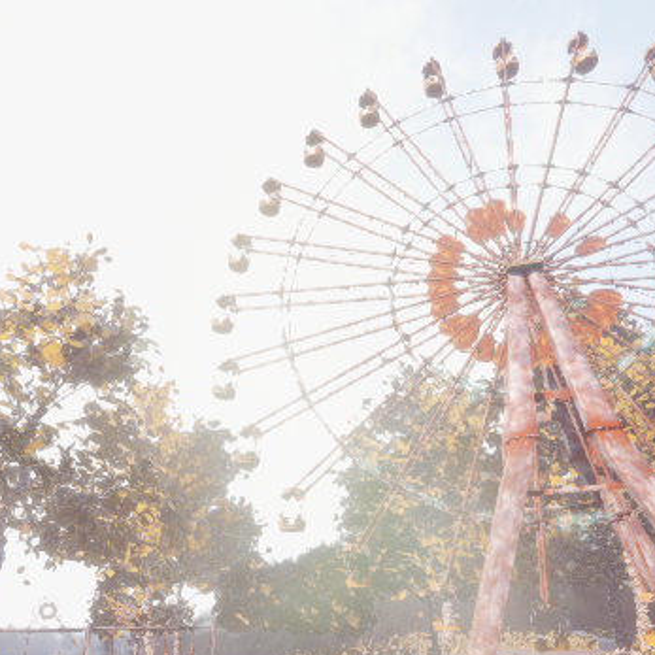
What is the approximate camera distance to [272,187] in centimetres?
5144

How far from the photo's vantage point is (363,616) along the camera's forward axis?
5116 centimetres

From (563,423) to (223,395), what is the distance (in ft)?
75.6

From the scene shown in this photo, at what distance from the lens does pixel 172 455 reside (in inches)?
2666

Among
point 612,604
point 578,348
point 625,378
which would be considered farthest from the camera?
point 625,378

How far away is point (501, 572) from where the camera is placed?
30393mm

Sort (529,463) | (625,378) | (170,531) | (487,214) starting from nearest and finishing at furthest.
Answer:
(529,463) < (170,531) < (487,214) < (625,378)

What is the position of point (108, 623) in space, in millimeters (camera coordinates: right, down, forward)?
(-22419, 30512, 56750)

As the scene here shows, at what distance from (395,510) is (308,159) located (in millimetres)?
29851

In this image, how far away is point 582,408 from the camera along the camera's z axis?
114 feet

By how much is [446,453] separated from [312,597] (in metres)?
19.4

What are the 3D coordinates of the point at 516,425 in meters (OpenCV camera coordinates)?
(10.63, 5.89, 34.76)

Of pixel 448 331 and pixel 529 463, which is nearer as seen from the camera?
pixel 529 463

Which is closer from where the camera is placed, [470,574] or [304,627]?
[470,574]

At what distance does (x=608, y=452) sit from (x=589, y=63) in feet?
104

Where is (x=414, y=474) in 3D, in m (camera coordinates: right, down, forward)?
(6.77, 12.03, 47.32)

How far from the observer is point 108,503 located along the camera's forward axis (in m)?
41.7

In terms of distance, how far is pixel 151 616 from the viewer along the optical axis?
58.2 m

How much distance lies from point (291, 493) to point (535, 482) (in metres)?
14.9

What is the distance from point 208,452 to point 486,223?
35.8 metres

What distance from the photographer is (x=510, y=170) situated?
48010mm

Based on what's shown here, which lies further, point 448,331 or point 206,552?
point 206,552

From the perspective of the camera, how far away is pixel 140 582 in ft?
193
